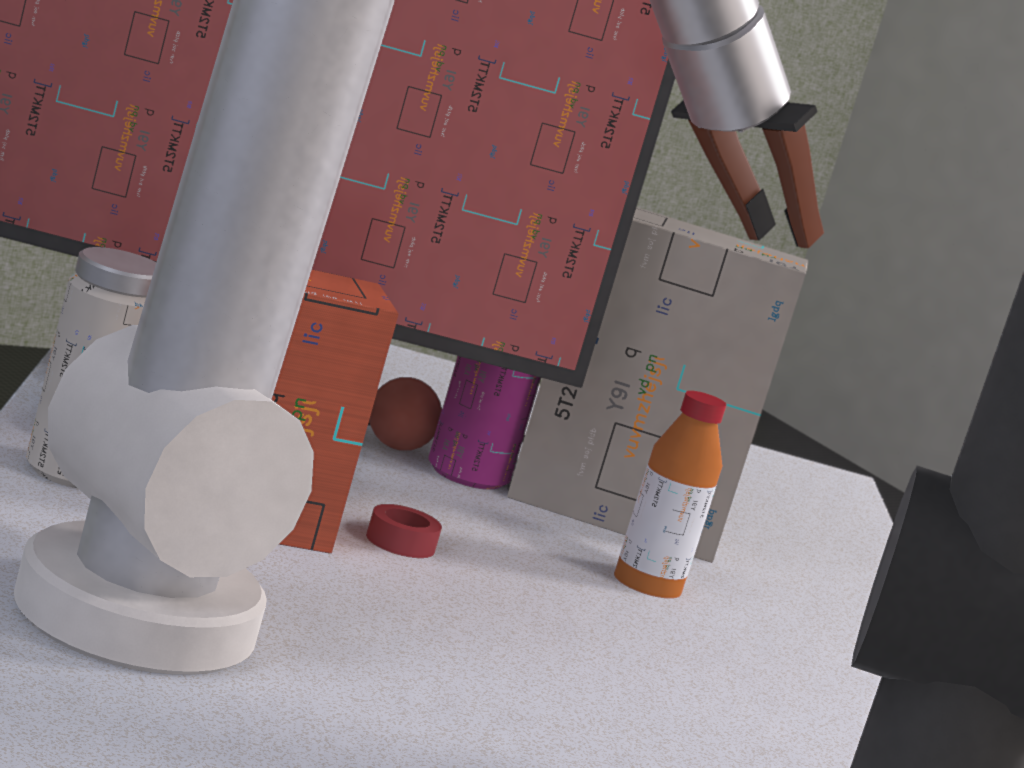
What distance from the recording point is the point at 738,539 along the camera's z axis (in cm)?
189.8

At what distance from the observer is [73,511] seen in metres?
1.55

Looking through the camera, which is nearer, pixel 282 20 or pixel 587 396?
pixel 282 20

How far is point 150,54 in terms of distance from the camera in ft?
5.52

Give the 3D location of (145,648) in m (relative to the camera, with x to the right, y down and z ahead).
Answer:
(-0.201, 0.145, 1.335)

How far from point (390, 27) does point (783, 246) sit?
386.3 centimetres

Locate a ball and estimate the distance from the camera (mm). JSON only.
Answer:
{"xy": [405, 413], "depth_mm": 1840}

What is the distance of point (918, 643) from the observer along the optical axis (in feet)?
3.96

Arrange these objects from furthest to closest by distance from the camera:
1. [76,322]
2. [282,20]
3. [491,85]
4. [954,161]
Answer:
[954,161]
[491,85]
[76,322]
[282,20]

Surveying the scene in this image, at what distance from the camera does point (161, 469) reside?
1.30 meters

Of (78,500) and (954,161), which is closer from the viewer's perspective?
(78,500)

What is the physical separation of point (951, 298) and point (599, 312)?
3544mm

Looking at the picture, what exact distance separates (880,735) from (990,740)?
0.188 ft

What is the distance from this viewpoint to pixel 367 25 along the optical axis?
1.30 metres

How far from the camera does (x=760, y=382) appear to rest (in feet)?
5.86

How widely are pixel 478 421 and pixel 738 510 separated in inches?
10.82

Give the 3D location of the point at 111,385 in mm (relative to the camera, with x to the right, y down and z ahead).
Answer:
(-223, 1, 1354)

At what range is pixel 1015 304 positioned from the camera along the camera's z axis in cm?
119.3
